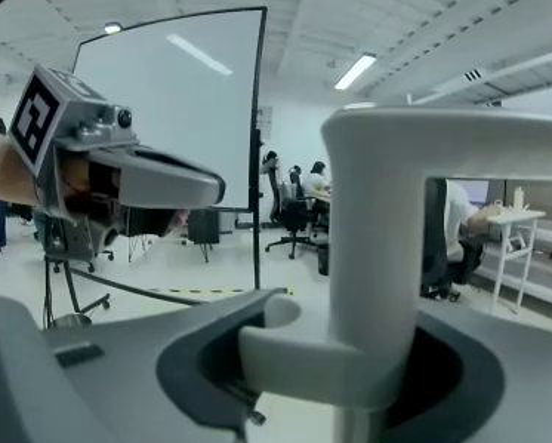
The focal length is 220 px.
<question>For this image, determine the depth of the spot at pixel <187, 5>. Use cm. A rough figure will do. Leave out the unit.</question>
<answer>184</answer>
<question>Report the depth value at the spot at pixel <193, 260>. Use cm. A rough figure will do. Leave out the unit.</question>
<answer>260</answer>
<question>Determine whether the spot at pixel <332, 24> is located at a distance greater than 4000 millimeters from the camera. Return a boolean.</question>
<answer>False</answer>
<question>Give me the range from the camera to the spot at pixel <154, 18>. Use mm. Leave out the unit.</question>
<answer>2051</answer>
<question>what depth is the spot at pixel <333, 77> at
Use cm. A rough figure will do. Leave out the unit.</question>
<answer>348</answer>
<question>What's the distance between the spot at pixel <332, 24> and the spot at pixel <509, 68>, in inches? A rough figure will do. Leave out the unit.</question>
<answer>83</answer>
